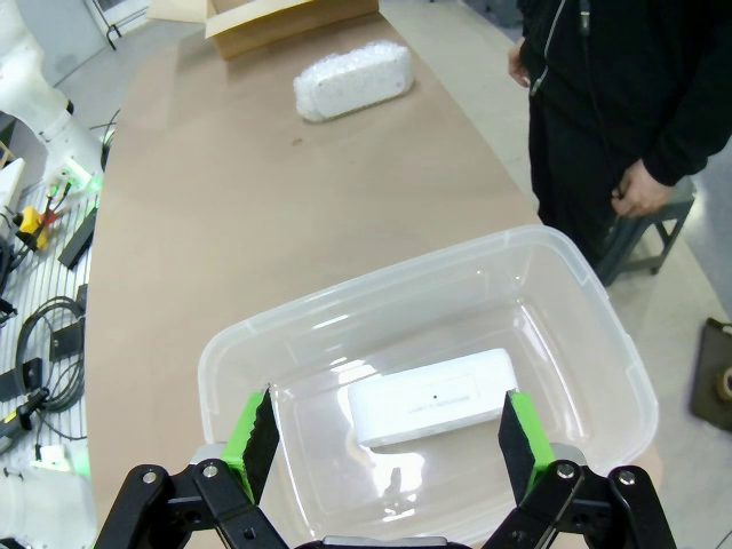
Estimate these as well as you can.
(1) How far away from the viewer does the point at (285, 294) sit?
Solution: 452 millimeters
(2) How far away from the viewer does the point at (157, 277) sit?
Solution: 495 millimeters
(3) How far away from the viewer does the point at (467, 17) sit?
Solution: 2284 millimeters
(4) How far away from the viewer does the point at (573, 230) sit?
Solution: 765 millimeters
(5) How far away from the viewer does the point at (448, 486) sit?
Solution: 335 millimeters
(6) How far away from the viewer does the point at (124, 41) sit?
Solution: 3132 millimeters
